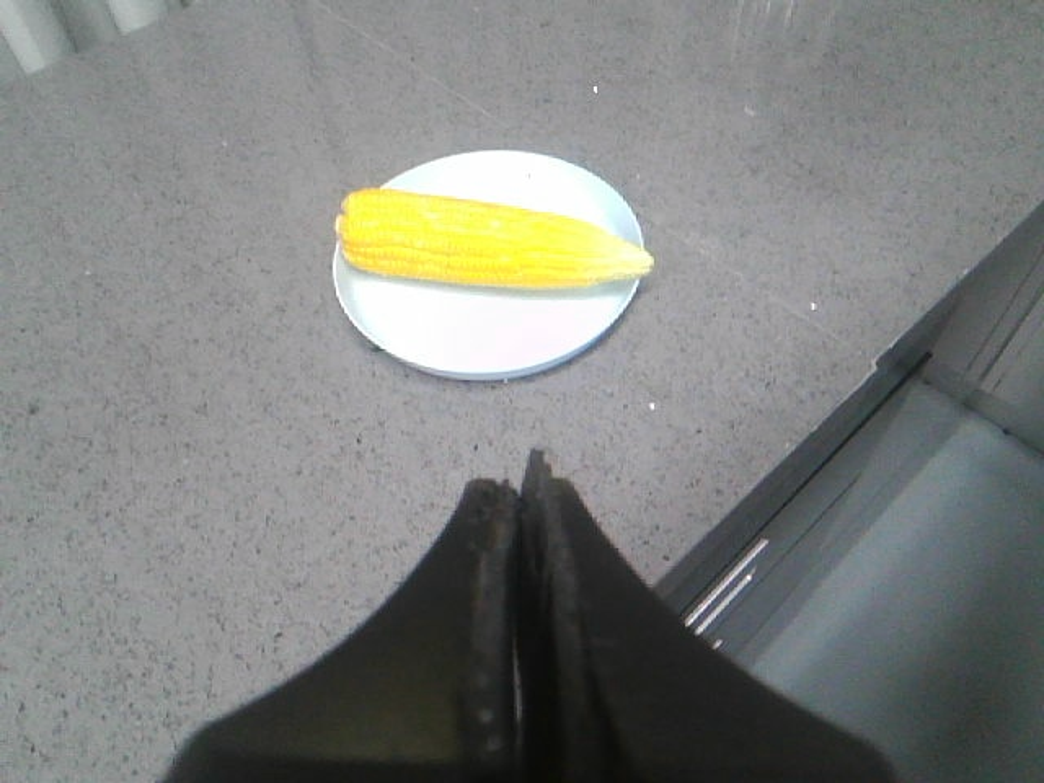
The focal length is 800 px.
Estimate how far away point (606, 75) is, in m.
0.612
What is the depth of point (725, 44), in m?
0.629
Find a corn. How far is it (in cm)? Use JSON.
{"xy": [397, 232], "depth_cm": 44.7}
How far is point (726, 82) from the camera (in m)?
0.598
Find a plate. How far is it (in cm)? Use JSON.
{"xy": [465, 333], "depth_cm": 45.3}
